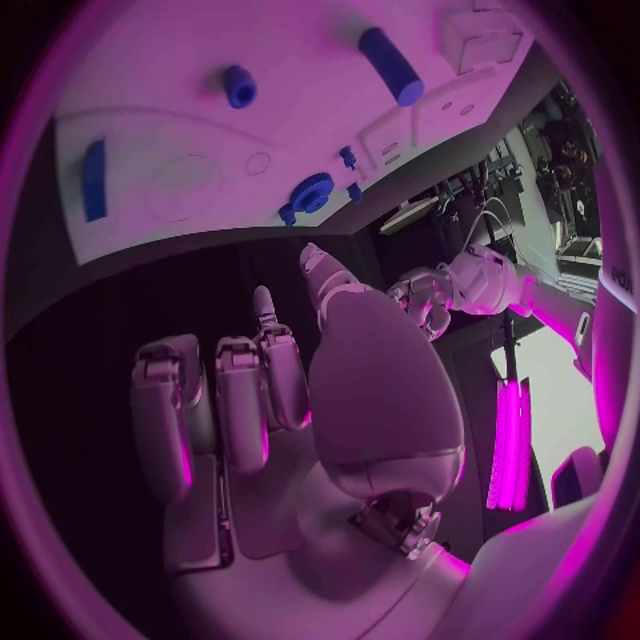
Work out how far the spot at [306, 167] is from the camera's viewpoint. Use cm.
16.8
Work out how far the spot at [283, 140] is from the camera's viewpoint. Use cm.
11.6
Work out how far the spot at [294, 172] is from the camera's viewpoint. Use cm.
16.8
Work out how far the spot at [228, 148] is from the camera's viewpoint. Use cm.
9.7
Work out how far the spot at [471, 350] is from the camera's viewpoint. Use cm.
189.5
